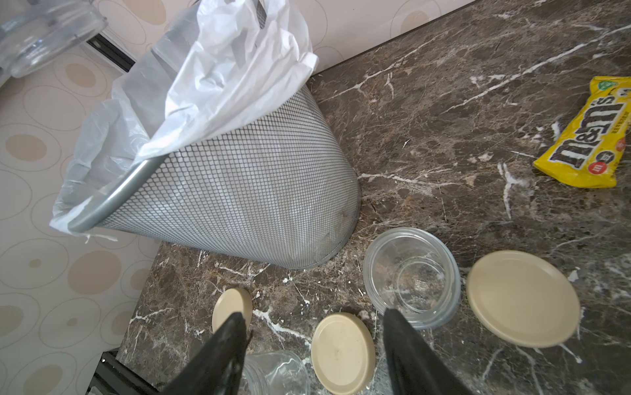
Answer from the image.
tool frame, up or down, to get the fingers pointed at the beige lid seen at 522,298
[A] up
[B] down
[B]
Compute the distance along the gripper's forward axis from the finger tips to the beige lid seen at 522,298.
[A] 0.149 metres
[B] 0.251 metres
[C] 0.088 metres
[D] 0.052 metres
[C]
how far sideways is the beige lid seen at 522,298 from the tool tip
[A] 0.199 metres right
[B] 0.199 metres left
[A]
